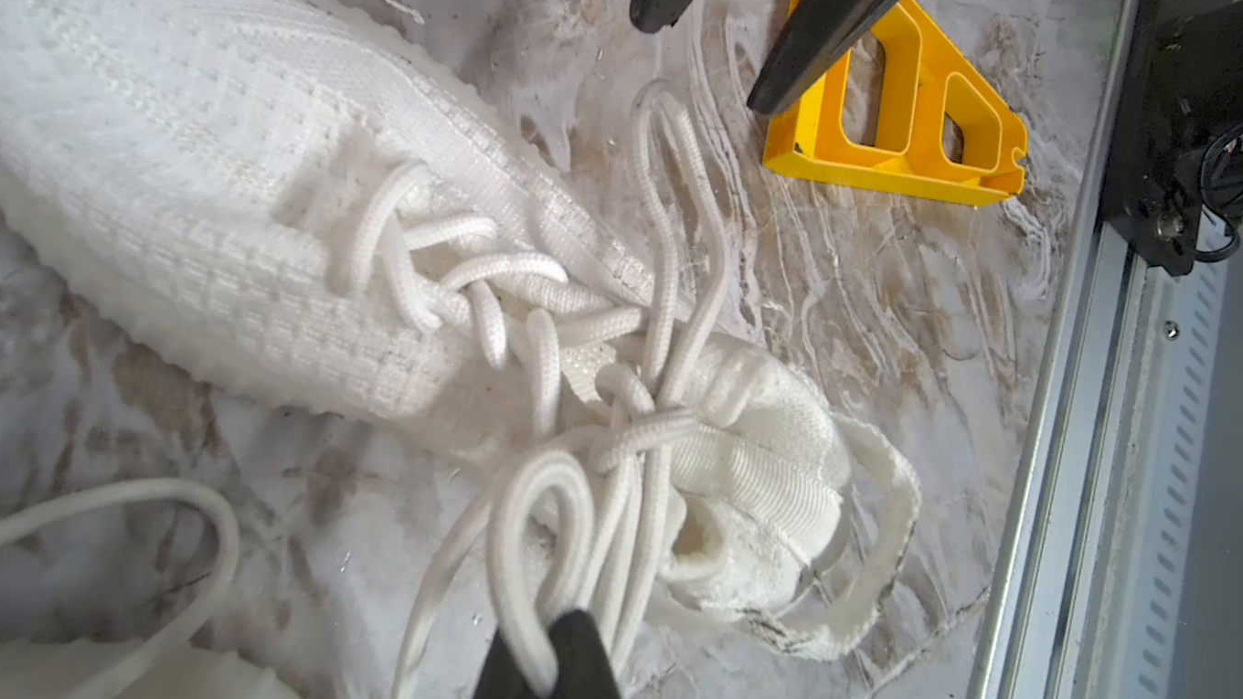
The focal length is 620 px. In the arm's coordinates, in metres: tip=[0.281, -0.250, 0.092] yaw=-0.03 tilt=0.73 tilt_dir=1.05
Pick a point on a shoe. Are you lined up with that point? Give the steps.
Shoe: pixel (261, 183)
Going straight down, the gripper lands at: (432, 539)
Error right in the picture ~ -0.046 m
Error up in the picture ~ 0.076 m
Picture right, in the arm's axes = (cos(yaw), sin(yaw)) = (cos(-0.03), sin(-0.03)) = (1.000, -0.030)
Picture up, in the arm's axes = (-sin(yaw), cos(yaw)) = (0.030, 1.000)
Move = error right * picture right + error up * picture up = -0.046 * (1.000, -0.030) + 0.076 * (0.030, 1.000) = (-0.044, 0.077) m
New position = tip + move = (0.281, -0.250) + (-0.044, 0.077) = (0.237, -0.173) m
Distance to move = sqrt((-0.044)**2 + 0.077**2) = 0.089 m
Lined up (within 0.02 m)? 0.089 >= 0.02, so no
